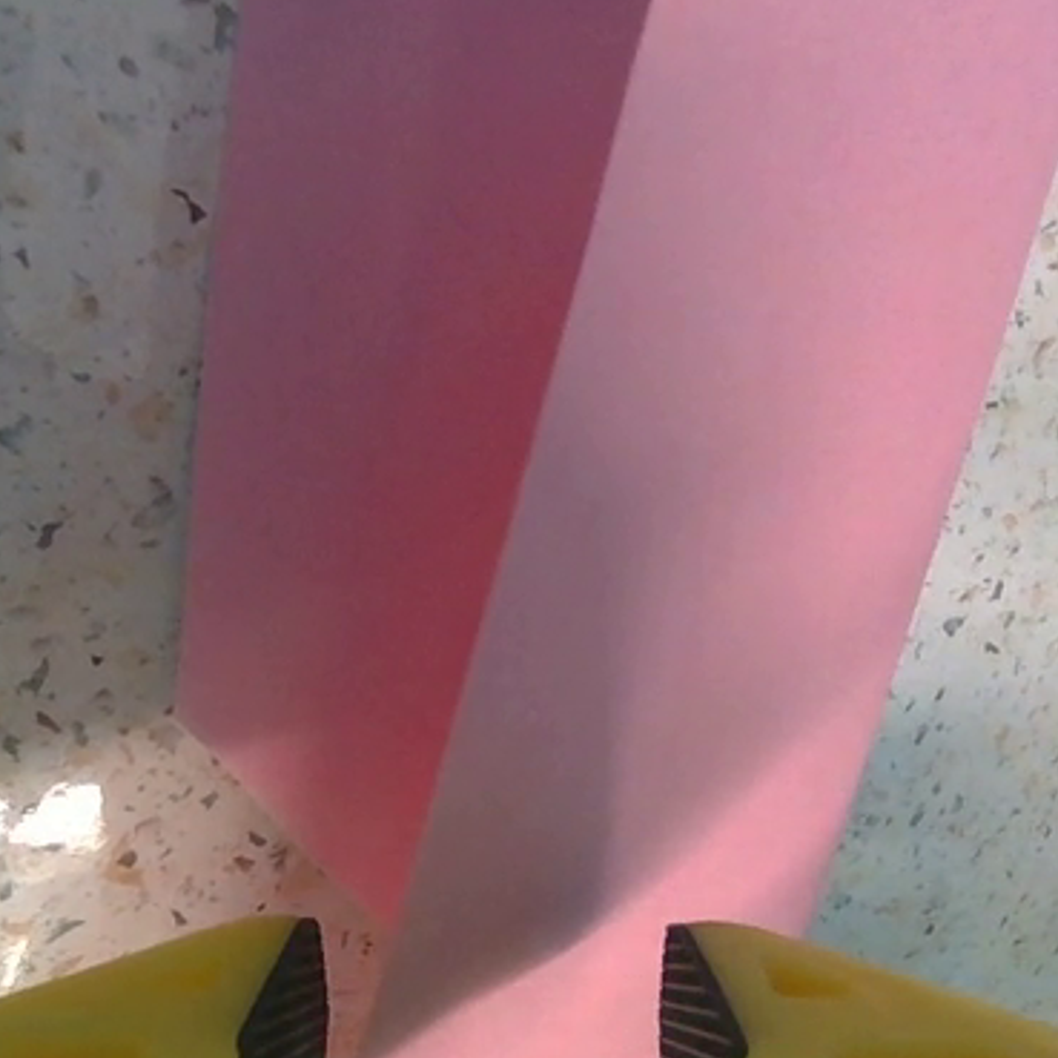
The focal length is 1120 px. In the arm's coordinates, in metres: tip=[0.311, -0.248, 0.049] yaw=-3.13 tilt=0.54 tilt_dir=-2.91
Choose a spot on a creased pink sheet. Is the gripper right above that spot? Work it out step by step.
Creased pink sheet: at (766, 391)
Where the gripper would land: (452, 920)
Offset right in the image: about 0.032 m
Offset up in the image: about 0.044 m
Image right, in the arm's axes = (cos(yaw), sin(yaw)) = (cos(-3.13), sin(-3.13)) = (-1.000, -0.012)
Image up, in the arm's axes = (-sin(yaw), cos(yaw)) = (0.012, -1.000)
Move = offset right * image right + offset up * image up = 0.032 * (-1.000, -0.012) + 0.044 * (0.012, -1.000) = (-0.031, -0.044) m
Goal = tip + move = (0.311, -0.248) + (-0.031, -0.044) = (0.280, -0.292) m
Distance to move = sqrt((-0.031)^2 + (-0.044)^2) = 0.054 m
Lined up (within 0.02 m)? 0.054 >= 0.02, so no
